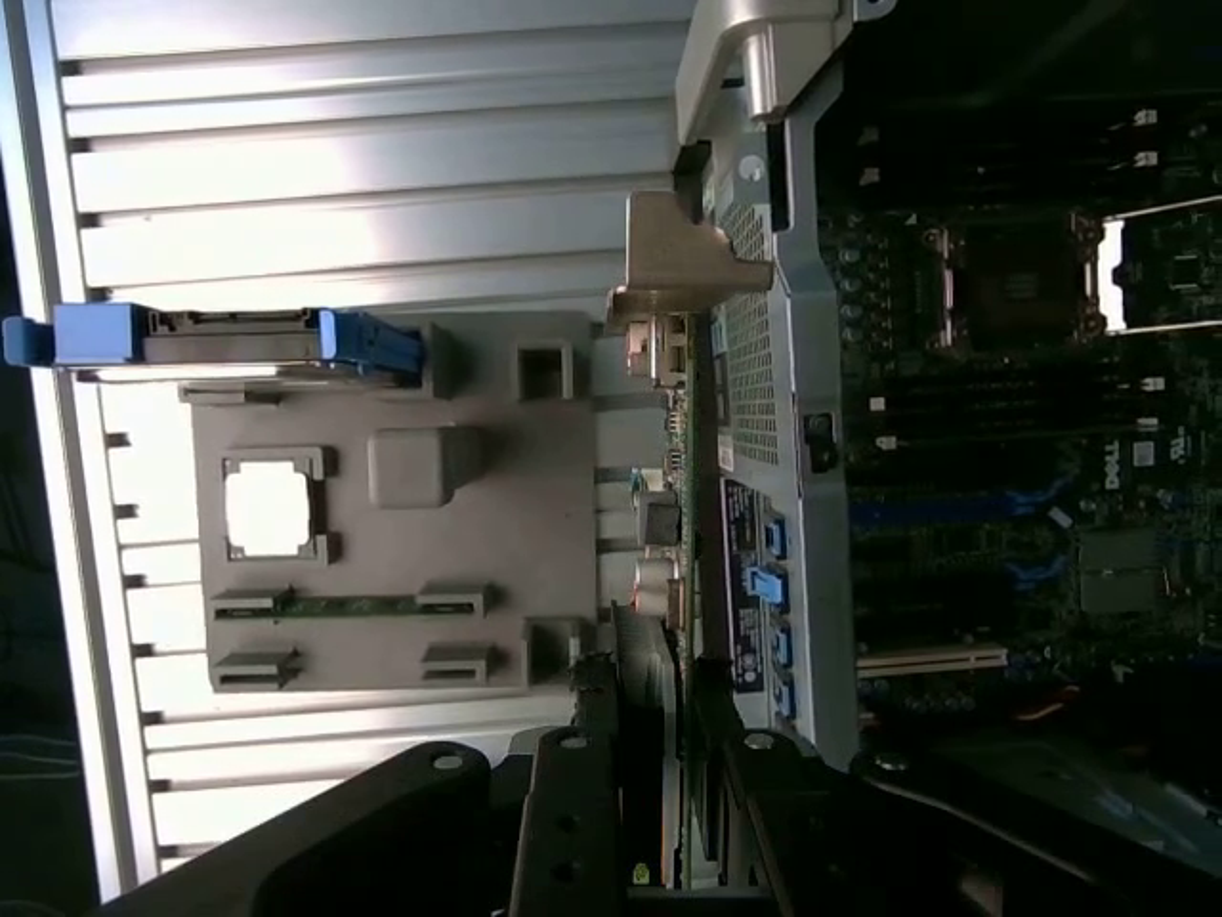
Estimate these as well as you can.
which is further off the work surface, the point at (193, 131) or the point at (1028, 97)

point at (1028, 97)

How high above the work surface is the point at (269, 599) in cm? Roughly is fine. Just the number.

3

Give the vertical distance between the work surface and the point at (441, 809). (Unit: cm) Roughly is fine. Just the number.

33

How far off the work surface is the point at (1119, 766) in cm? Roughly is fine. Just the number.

8

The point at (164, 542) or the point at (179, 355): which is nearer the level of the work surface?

point at (164, 542)

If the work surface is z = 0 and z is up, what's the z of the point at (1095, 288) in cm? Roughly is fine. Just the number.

2

